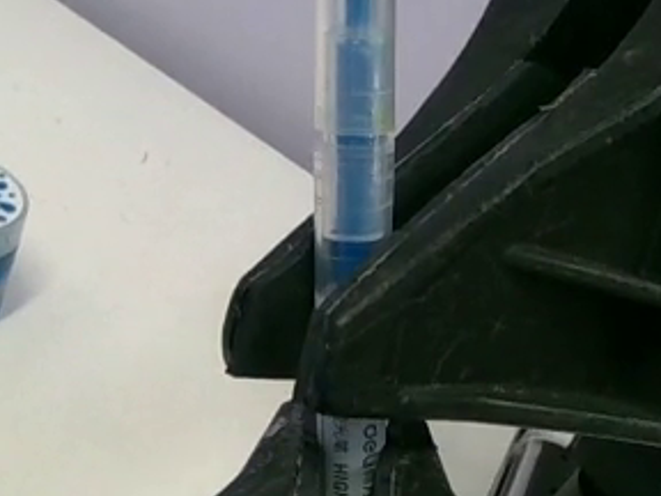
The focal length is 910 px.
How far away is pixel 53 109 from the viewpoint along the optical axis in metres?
0.673

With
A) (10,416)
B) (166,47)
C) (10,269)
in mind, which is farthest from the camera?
(166,47)

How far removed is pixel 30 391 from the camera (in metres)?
0.461

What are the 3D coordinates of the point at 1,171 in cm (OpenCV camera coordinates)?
(-16.6, -3.8, 47.5)

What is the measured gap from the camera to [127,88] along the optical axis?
0.744 m

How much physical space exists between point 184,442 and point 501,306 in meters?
0.379

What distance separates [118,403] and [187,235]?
17.0 cm

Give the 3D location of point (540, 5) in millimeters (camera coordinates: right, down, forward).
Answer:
(37, -42, 158)

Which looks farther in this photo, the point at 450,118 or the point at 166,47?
the point at 166,47

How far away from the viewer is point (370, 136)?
0.365 ft

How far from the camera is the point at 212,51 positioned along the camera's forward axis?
2.662ft

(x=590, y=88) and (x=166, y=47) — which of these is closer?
(x=590, y=88)

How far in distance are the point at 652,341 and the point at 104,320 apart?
0.423 m

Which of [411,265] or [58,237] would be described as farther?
[58,237]

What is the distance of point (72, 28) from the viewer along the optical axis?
30.69 inches

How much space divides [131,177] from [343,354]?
561 mm

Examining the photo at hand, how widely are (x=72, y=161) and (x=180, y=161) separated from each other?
0.087 metres

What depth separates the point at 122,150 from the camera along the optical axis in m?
0.671

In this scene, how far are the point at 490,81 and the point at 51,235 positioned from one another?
18.02 inches

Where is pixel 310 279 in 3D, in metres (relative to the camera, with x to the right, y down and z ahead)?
(-0.002, 0.004, 0.122)

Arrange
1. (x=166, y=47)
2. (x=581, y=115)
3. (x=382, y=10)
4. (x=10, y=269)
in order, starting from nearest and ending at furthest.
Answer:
(x=382, y=10), (x=581, y=115), (x=10, y=269), (x=166, y=47)

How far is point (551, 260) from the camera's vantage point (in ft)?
0.415

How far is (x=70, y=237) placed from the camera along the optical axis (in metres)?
0.568
